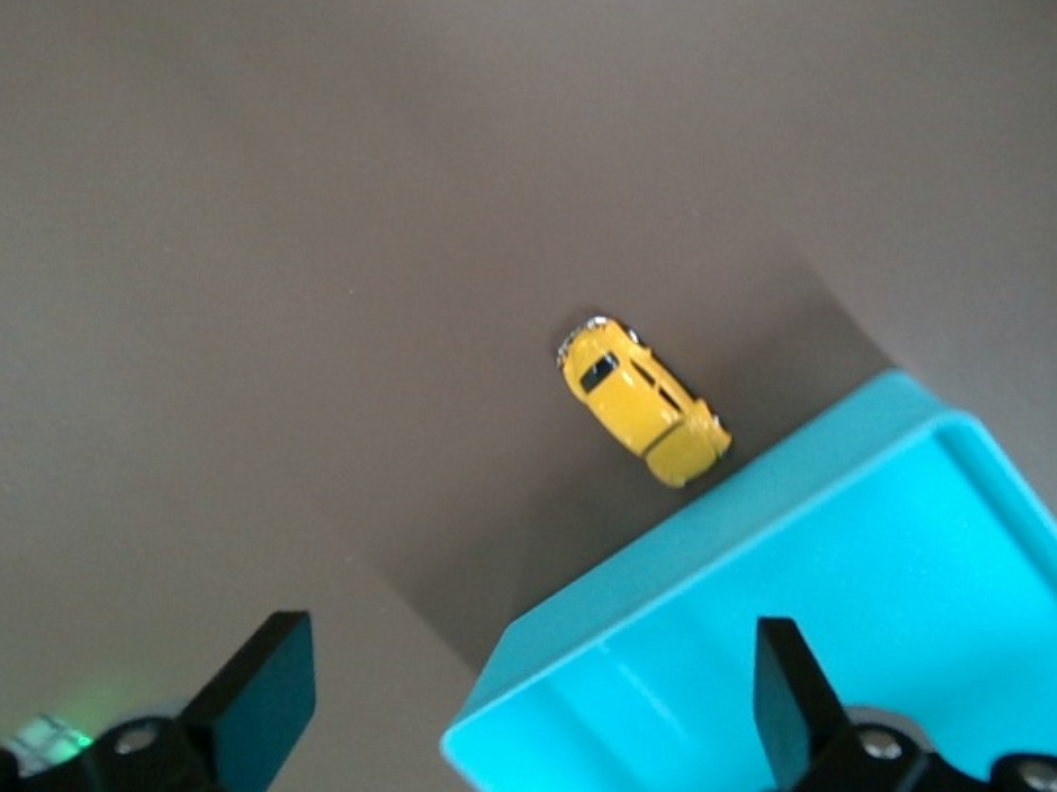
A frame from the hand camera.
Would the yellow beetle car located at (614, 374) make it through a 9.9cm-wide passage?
yes
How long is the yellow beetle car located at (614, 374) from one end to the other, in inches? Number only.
4.3
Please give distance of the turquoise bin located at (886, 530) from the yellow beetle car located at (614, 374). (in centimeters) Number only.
19.2
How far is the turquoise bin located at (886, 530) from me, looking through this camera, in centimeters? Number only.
44.5
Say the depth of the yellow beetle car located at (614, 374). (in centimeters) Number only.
40.6
